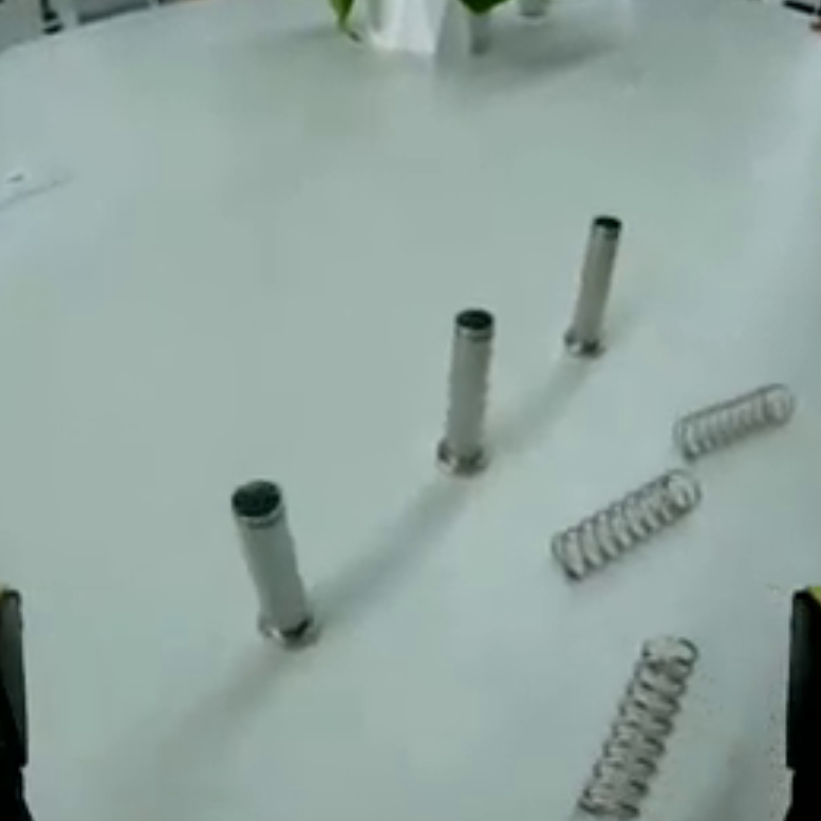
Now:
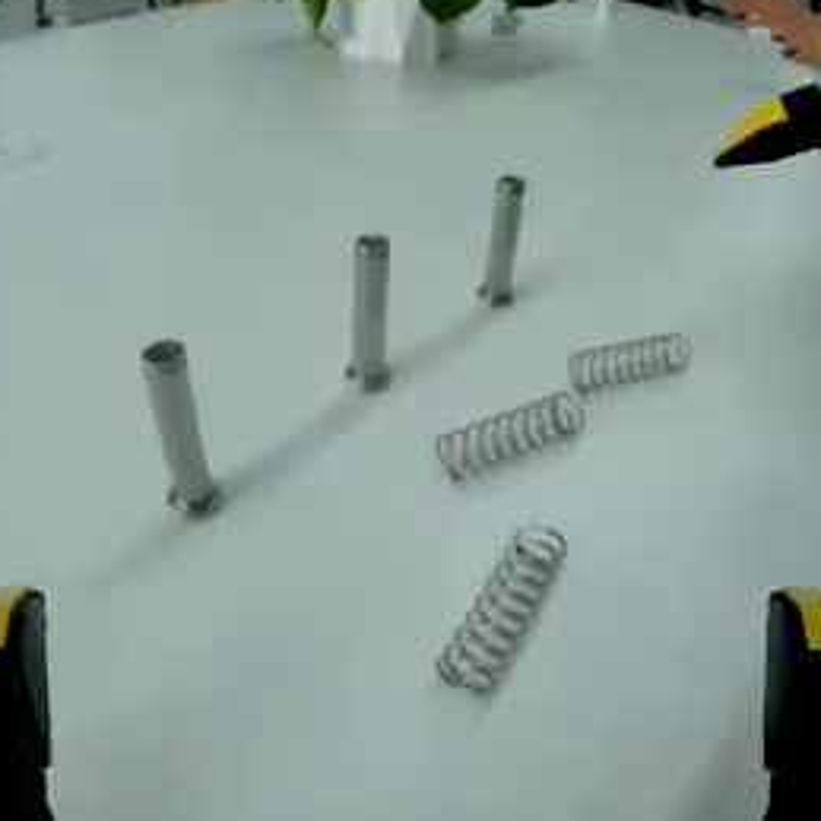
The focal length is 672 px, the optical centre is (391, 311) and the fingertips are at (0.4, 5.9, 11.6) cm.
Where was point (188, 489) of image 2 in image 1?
[281, 617]
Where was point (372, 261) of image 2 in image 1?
[474, 343]
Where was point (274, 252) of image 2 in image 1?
[332, 295]
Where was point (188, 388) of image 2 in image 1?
[287, 538]
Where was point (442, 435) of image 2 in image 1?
[557, 534]
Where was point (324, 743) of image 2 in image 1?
out of view
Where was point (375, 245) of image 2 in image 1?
[477, 325]
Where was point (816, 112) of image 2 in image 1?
out of view
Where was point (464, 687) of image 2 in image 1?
[608, 818]
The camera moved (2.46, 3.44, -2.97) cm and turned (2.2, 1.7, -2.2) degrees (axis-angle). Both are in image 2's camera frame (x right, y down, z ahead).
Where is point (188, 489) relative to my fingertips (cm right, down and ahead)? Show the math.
Same point in image 1: (281, 617)
Lens distortion: too large to triangulate
Depth ≈ 18.7 cm
Right of the camera ≈ -6.0 cm
Down from the camera ≈ 5.3 cm
From the fingertips = (right, down, depth) - fingertips = (-6.0, 5.3, 18.7) - (0.4, 5.9, 11.6) = (-6.4, -0.6, 7.1) cm
Between the fingers? no
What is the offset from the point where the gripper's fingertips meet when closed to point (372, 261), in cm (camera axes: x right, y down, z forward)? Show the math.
Same point in image 1: (474, 343)
Lens distortion: small
With the camera's turn undone = (474, 343) rotated by (-2.2, -1.7, 2.2) degrees = (452, 372)
Parallax in y = 372 - 261 = 111 px
Pixels from centre = 372 - 311 = 61 px
Depth = (focal length * move down - pixels from centre * move ahead) / parallax = (672 * 3.44 - 61 * (-2.97)) / 111 = (2311.68 - (-181.17)) / 111 = 2492.85 / 111 = 22.5 cm
Right of the camera = (x - centre x) * depth / focal length = (372 - 391) * 22.5 / 672 = -0.6 cm
Down from the camera = (y - centre y) * depth / focal length = (261 - 311) * 22.5 / 672 = -1.7 cm
From the fingertips = (right, down, depth) - fingertips = (-0.6, -1.7, 22.5) - (0.4, 5.9, 11.6) = (-1.0, -7.6, 10.9) cm
Between the fingers? no
